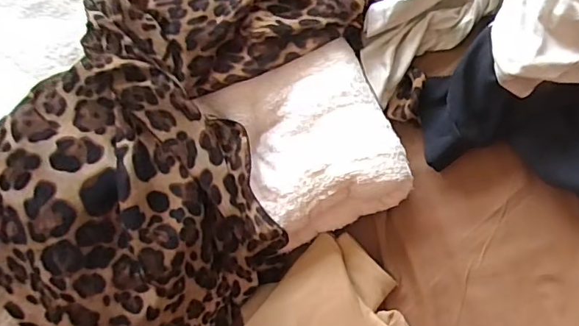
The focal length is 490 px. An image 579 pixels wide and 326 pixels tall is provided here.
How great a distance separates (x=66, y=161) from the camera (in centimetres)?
51.3

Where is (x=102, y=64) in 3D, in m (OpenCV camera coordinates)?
(-0.178, -0.097, 0.528)

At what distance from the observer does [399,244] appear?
1.940 ft

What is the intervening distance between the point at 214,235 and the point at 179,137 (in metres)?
0.11

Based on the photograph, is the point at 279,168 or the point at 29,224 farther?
the point at 279,168

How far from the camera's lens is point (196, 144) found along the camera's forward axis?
538 millimetres

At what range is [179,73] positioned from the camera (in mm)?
560

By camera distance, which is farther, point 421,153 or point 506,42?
point 421,153

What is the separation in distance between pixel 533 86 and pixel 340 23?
22.4 cm

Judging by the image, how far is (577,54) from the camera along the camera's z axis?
1.458 ft

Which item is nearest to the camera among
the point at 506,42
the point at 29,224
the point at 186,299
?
the point at 506,42

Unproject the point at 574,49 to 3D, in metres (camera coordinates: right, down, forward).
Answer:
(0.285, -0.115, 0.447)

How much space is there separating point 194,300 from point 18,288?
0.17 m

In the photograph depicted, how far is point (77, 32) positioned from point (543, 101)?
507 millimetres

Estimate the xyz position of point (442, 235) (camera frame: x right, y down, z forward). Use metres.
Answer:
(0.189, 0.089, 0.576)

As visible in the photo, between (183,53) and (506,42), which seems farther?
(183,53)

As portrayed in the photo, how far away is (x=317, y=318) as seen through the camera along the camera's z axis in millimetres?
587

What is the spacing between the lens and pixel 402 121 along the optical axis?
57.6cm

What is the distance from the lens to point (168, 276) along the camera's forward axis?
52.7 cm

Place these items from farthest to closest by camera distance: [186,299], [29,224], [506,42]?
[186,299]
[29,224]
[506,42]

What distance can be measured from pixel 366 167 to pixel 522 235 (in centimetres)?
21.1

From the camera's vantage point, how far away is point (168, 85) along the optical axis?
20.91 inches

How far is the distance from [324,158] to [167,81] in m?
0.18
